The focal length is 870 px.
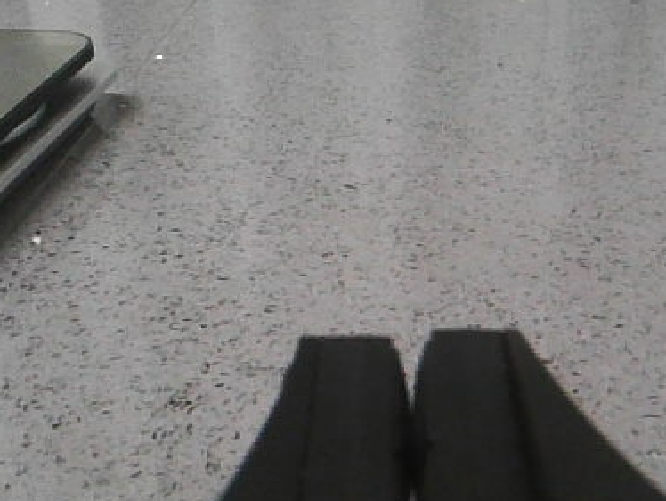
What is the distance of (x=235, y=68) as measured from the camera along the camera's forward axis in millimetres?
482

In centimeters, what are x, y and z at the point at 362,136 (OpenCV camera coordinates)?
(1.3, -5.2, 40.0)

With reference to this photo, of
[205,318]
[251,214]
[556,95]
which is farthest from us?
[556,95]

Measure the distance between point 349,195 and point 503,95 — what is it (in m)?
0.134

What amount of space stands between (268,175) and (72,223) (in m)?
0.079

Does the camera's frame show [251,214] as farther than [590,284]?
Yes

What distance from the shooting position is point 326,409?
0.313ft

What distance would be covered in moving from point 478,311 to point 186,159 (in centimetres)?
16.0

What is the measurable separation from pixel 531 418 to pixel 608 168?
0.974 ft

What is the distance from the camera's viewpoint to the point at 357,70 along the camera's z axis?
1.563ft

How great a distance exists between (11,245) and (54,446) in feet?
0.361

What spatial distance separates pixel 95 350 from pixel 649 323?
0.552 ft

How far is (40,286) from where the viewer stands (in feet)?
0.985

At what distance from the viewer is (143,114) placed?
42.6 cm

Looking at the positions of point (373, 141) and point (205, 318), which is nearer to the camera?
point (205, 318)

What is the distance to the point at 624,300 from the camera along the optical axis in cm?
28.3

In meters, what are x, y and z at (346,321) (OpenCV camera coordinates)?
(0.004, 0.022, 0.278)

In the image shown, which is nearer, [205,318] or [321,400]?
[321,400]

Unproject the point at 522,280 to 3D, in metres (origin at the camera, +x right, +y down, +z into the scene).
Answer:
(0.064, 0.010, 0.294)

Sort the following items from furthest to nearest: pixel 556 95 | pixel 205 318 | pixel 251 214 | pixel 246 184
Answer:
pixel 556 95 > pixel 246 184 > pixel 251 214 > pixel 205 318

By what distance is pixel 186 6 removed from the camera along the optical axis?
1.938 ft

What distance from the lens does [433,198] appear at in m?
0.346

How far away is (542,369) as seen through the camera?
10.0 centimetres
